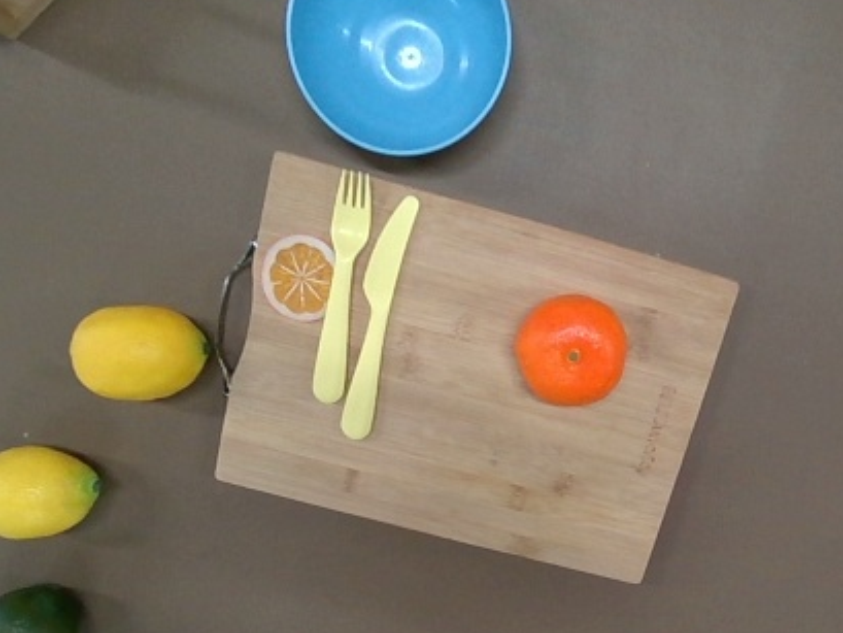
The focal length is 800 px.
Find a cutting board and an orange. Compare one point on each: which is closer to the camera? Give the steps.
Cutting board: at (473, 462), depth ≈ 58.9 cm
Orange: at (574, 337), depth ≈ 50.7 cm
Depths: 50.7 < 58.9
Closer to the camera: orange
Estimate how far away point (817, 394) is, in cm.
59.5
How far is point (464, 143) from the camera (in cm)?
54.5
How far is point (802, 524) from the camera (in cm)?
61.9
